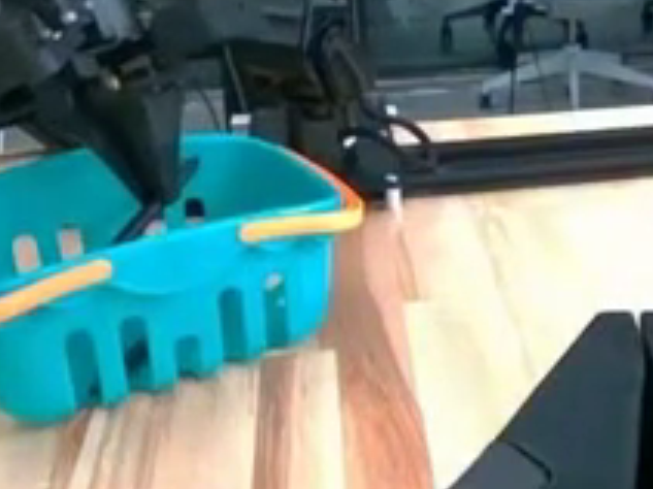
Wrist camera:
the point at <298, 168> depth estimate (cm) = 63
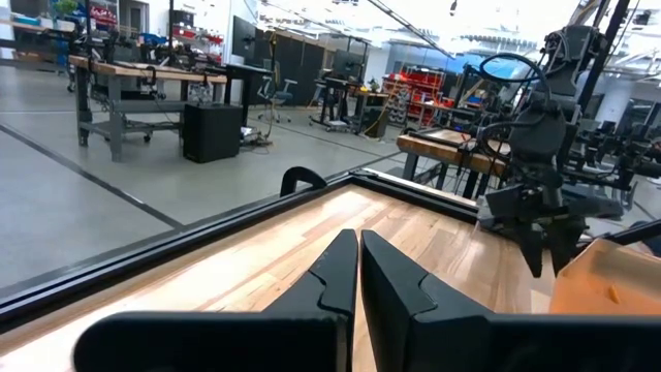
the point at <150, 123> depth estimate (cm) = 333
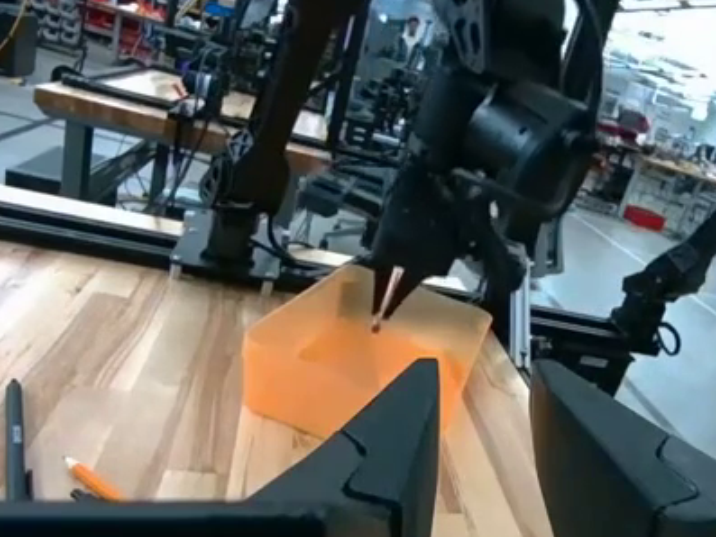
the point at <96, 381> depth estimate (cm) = 50
